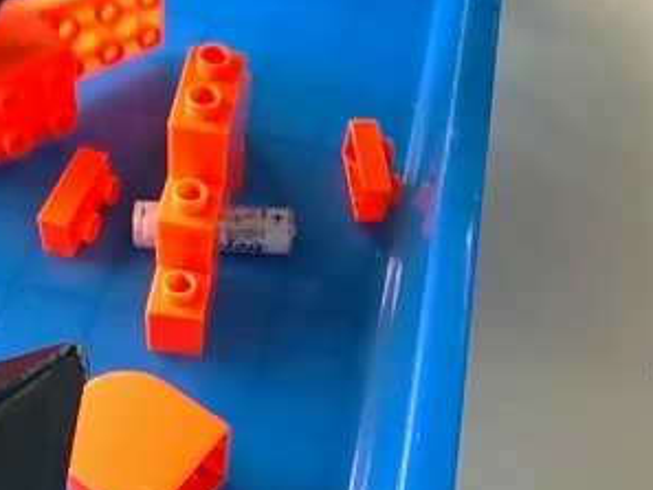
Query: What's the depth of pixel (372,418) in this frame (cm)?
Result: 21.6
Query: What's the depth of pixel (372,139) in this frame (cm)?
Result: 26.0
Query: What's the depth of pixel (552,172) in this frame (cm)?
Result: 29.0
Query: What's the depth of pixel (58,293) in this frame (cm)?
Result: 22.9
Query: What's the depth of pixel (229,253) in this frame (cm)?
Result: 24.4
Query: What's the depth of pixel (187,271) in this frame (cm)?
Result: 21.4
